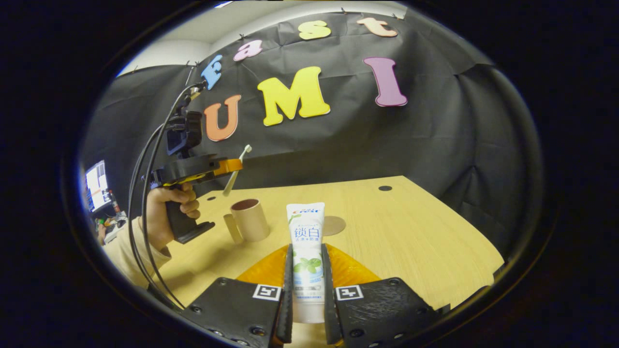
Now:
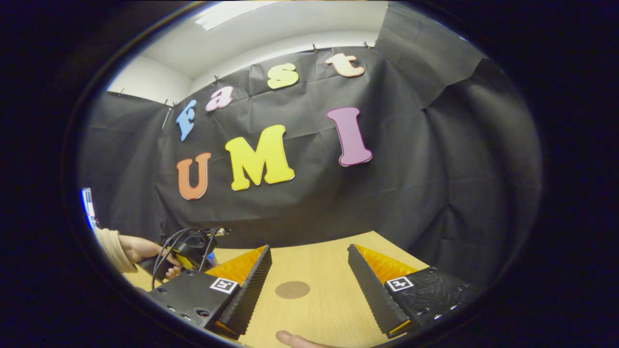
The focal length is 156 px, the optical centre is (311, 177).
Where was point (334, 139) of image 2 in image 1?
[371, 81]
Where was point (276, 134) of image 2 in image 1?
[311, 74]
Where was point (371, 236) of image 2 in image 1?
[400, 180]
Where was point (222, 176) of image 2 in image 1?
[253, 114]
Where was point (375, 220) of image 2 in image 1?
[406, 164]
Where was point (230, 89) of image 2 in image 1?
[259, 41]
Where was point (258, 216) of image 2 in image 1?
[291, 152]
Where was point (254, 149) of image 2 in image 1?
[288, 86]
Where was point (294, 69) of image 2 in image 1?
[325, 25]
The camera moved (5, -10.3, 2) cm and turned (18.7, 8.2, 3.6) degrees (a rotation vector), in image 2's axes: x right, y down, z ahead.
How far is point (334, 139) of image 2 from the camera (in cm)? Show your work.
Match in image 1: (371, 81)
Lens distortion: too large to triangulate
Depth by eye ≈ 66.4 cm
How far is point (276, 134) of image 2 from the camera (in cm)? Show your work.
Match in image 1: (311, 74)
Lens distortion: too large to triangulate
Depth by eye ≈ 72.9 cm
